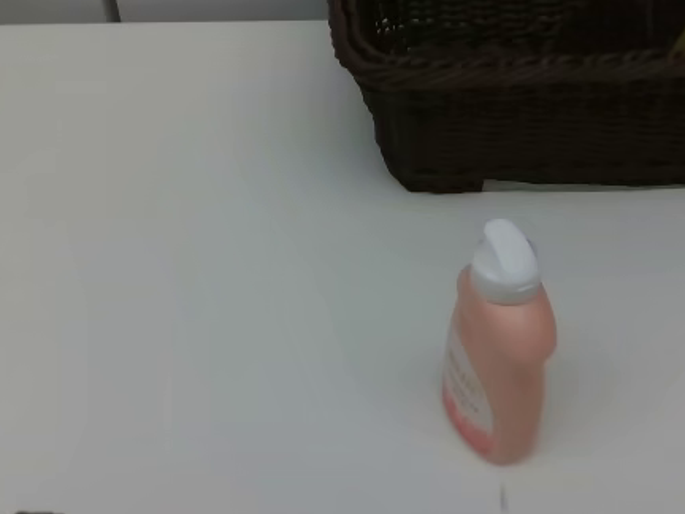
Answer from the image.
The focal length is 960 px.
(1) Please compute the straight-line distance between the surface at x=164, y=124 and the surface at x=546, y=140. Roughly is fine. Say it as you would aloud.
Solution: two hundred thirty-seven millimetres
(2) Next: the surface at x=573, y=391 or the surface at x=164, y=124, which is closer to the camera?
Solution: the surface at x=573, y=391
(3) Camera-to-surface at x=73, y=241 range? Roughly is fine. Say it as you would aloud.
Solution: five hundred thirty millimetres
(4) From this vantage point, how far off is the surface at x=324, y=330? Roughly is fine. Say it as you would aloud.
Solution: four hundred eighty-four millimetres
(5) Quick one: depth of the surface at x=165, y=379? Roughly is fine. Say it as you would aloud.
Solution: four hundred sixty-three millimetres
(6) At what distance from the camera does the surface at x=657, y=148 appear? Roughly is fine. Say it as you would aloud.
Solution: five hundred nineteen millimetres
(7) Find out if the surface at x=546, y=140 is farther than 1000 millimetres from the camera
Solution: no
